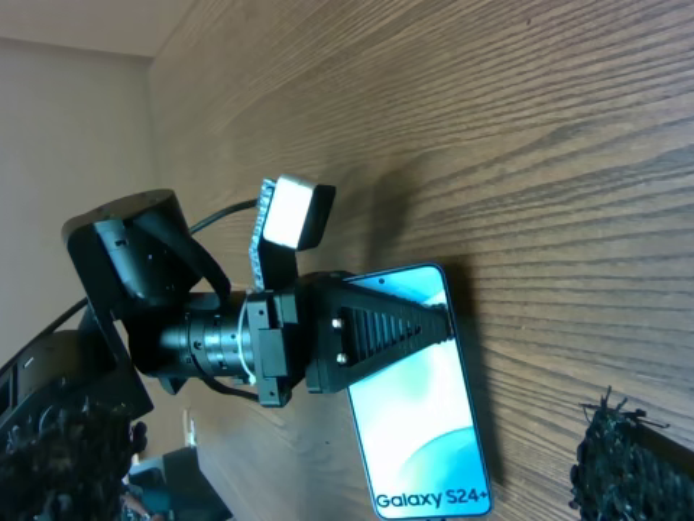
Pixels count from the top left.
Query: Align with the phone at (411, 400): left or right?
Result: Right.
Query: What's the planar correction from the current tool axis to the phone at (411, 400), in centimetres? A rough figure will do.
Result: 3 cm to the right / 13 cm down.
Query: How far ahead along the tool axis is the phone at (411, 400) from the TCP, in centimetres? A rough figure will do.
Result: About 16 cm.
